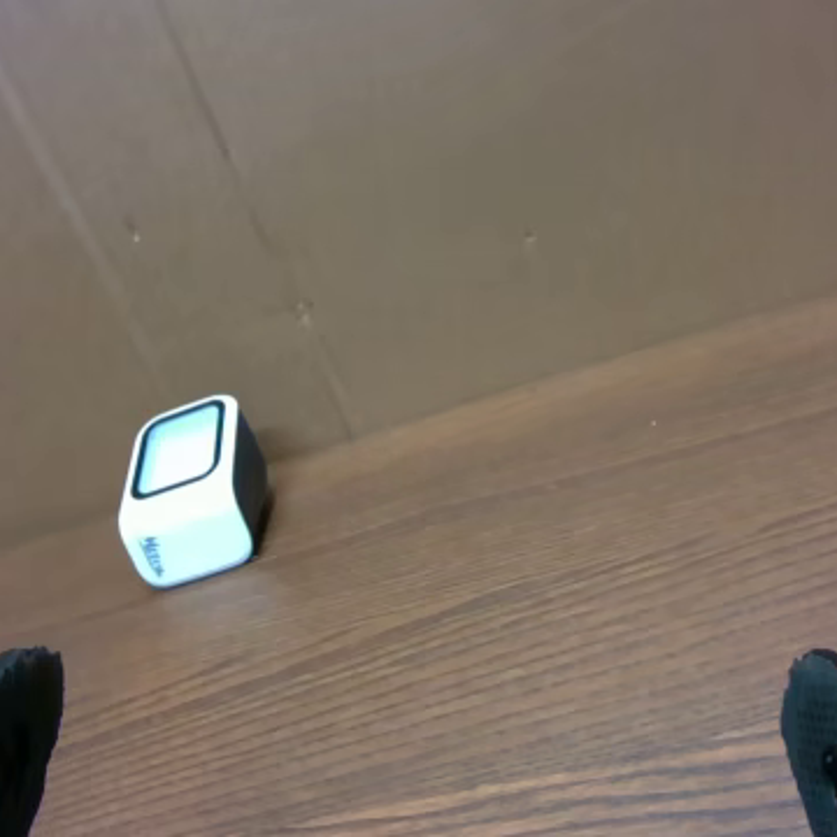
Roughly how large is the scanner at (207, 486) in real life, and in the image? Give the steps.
Physical size ≈ 11.5 cm
Opposite edges: (119, 516), (266, 467)
Size in pixels = sqrt((266 - 119)^2 + (516 - 467)^2) = 155 px
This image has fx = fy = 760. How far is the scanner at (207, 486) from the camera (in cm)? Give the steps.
Depth = focal length * physical size / size in pixels = 760 * 11.5 / 155 = 56.4 cm
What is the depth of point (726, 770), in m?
0.277
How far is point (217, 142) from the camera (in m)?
0.576
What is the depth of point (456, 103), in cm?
55.4
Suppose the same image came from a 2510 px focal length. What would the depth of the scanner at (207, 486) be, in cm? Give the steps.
Depth = focal length * physical size / size in pixels = 2510 * 11.5 / 155 = 186.2 cm
